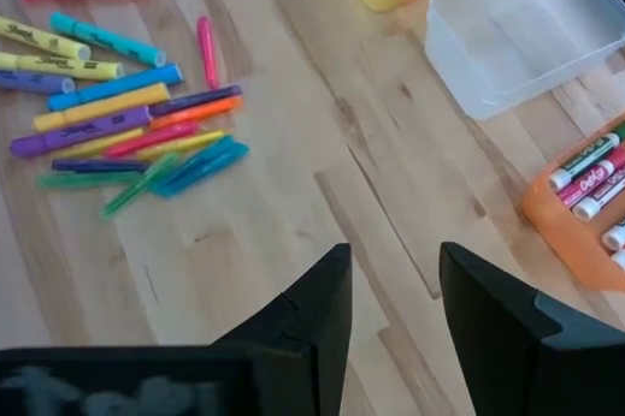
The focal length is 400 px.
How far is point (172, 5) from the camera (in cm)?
42.7
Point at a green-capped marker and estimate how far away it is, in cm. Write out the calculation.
Location: (166, 162)
Opposite edges: (101, 217), (177, 153)
Apparent span = √((177 − 101)² + (217 − 153)²) = 99 px
Actual span ≈ 8.5 cm
Distance = focal length × actual span ÷ apparent span = 400 × 8.5 ÷ 99 = 34.3 cm
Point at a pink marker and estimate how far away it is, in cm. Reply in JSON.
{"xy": [591, 179], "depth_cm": 37.4}
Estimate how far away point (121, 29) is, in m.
0.412
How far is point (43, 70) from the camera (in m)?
0.375
